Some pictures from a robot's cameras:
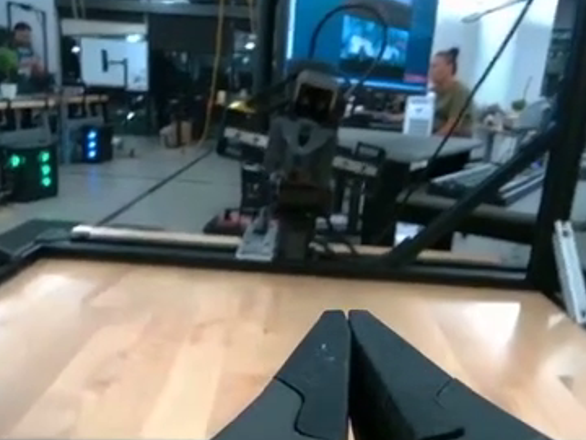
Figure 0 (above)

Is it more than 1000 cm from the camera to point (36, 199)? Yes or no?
no
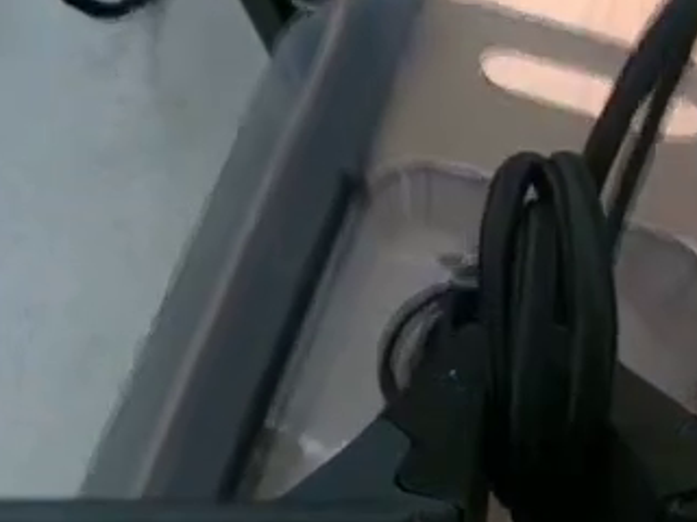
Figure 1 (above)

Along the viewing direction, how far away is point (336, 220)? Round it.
That's 20 cm.
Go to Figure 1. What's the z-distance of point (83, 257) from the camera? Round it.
Roughly 119 cm.
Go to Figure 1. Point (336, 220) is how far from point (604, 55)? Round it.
Estimated: 9 cm.
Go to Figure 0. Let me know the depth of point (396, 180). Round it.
Roughly 108 cm from the viewpoint.
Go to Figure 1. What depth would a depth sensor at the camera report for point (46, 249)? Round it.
I'd say 121 cm.
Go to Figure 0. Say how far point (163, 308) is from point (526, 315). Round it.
Somewhere around 45 cm.
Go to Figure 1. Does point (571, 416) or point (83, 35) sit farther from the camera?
Point (83, 35) is the more distant one.
